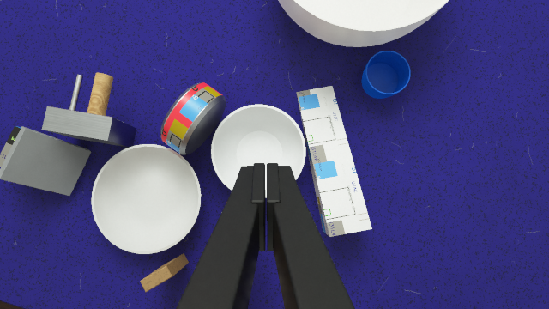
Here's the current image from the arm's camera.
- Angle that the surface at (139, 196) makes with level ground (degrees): 0
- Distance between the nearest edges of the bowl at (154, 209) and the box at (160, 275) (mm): 14
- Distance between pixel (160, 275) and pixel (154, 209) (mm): 102
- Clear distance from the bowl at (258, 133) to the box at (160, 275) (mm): 101
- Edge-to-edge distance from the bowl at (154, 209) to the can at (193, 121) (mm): 3
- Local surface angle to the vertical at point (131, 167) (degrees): 54
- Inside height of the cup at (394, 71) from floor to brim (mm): 32
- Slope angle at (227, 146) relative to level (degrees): 50
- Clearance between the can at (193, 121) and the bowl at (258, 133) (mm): 10
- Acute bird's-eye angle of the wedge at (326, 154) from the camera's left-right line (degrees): 80
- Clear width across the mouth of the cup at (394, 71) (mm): 51
